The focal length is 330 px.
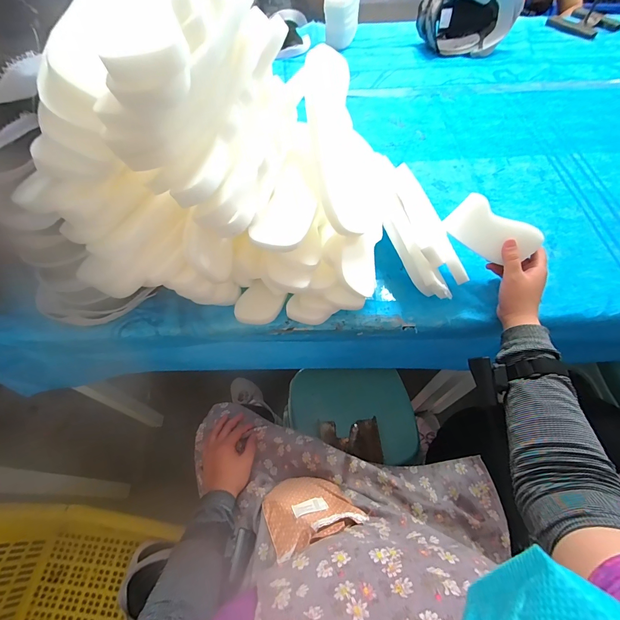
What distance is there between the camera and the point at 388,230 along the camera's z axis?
1.791 ft

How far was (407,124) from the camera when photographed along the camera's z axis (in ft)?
2.688

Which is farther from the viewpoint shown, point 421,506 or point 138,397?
point 138,397

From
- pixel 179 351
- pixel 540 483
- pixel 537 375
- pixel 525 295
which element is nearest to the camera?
pixel 540 483

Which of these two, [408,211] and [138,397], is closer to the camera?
[408,211]

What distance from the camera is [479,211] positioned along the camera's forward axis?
19.35 inches

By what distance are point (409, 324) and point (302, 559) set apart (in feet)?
1.161

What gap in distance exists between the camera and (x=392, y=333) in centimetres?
55.8

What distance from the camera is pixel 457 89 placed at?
2.980 ft

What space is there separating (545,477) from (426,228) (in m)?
0.370

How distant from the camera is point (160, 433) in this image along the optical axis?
1218 millimetres

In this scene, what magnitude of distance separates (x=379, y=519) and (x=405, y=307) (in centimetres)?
32.0

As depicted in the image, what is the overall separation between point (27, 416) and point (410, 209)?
160.1 cm

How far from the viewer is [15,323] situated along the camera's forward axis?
55.7 cm

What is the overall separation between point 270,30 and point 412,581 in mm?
594

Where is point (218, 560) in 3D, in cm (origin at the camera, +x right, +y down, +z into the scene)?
(-13.0, 35.7, 46.4)

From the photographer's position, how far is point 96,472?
132.2 cm

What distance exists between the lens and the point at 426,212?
0.572 metres

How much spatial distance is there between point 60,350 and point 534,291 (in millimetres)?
804

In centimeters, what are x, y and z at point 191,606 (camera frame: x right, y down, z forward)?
(-14.4, 35.9, 39.6)

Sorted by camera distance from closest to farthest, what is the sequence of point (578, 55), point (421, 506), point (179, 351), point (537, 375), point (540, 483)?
point (540, 483), point (537, 375), point (421, 506), point (179, 351), point (578, 55)

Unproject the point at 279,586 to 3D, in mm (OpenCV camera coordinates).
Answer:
(-27, 245, 288)
